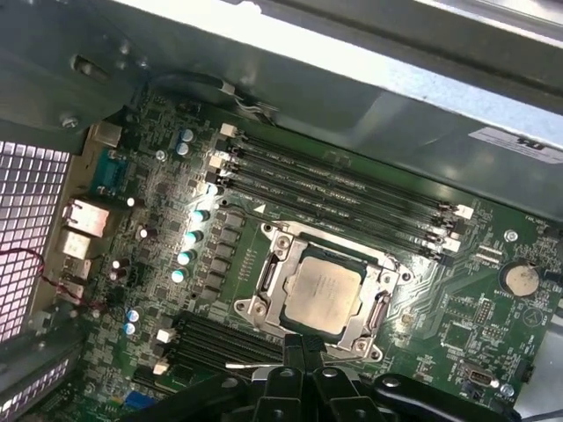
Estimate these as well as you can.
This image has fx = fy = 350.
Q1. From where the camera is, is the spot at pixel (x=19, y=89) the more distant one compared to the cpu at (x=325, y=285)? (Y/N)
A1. N

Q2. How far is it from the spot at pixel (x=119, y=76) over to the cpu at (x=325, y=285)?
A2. 164 mm

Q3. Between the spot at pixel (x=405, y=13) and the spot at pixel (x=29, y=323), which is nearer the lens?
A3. the spot at pixel (x=405, y=13)

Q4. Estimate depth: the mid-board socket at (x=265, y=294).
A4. 231 mm

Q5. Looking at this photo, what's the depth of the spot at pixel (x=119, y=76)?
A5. 169 mm

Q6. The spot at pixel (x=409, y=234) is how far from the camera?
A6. 222 mm

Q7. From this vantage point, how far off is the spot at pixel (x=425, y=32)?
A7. 72 mm

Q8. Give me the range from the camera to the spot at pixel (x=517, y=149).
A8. 117 mm

